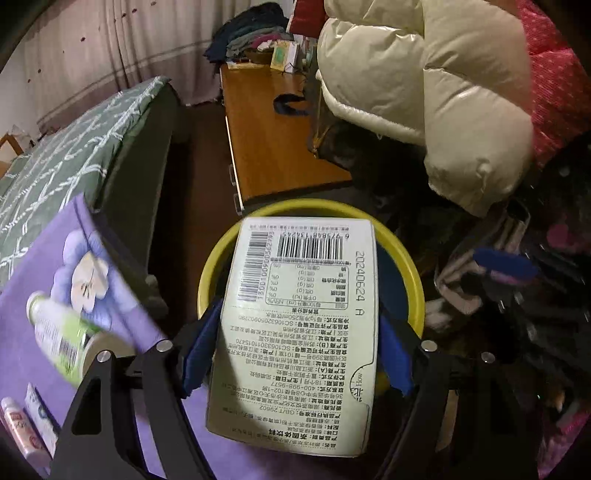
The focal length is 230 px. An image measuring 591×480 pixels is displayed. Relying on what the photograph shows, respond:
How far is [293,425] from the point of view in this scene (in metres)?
0.072

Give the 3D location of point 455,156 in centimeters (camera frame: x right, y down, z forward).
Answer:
(13.6, -7.3, 14.5)

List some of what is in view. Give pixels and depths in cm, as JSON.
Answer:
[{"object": "yellow-rimmed bin", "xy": [408, 258], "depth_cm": 23.5}, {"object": "carton", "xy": [299, 325], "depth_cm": 9.5}]

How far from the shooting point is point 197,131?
174.9cm

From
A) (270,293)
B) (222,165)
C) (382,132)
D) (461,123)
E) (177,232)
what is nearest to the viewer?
(270,293)

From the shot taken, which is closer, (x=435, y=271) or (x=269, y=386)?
(x=269, y=386)

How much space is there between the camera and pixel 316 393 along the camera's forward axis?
0.258ft

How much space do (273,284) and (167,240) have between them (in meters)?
1.168

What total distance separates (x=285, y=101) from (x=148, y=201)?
0.700 m

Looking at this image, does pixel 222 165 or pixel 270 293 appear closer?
pixel 270 293

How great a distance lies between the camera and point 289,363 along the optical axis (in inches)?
3.42

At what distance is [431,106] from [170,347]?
0.782 ft

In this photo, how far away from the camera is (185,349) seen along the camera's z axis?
0.237 ft

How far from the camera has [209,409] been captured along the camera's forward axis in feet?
0.259

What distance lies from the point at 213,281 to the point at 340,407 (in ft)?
0.585

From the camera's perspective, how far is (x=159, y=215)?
3.838 ft

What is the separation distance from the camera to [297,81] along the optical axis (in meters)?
0.934

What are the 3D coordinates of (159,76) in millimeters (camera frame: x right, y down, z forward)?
(-1040, -1297, 1179)
